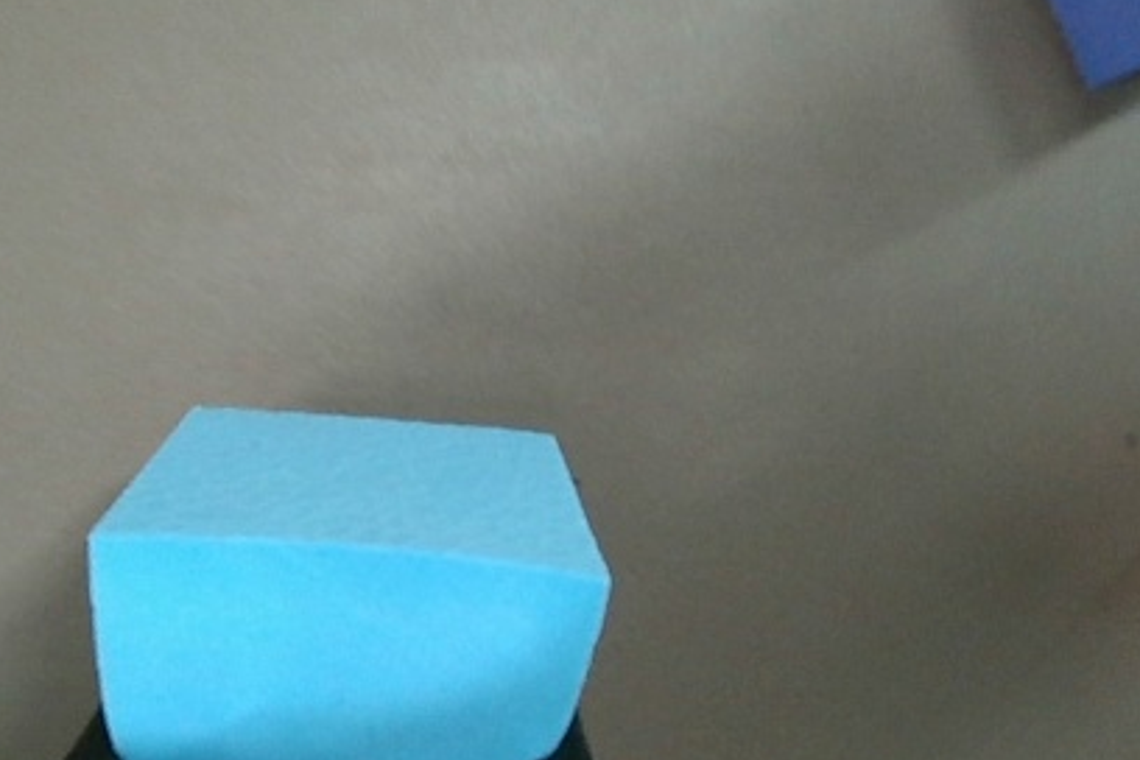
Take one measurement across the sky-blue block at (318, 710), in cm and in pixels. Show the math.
Actual span ~ 5.4 cm
Opposite edges: (105, 696), (565, 727)
Span in pixels = sqrt((565 - 105)**2 + (727 - 696)**2) = 461 px
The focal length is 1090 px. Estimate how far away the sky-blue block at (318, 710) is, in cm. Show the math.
Depth = focal length * actual span / span in pixels = 1090 * 5.4 / 461 = 12.8 cm
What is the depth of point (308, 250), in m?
0.22
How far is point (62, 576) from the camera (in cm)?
20.3
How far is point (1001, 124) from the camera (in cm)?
27.3
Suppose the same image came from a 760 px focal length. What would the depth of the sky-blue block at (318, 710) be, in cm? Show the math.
Depth = focal length * actual span / span in pixels = 760 * 5.4 / 461 = 8.9 cm
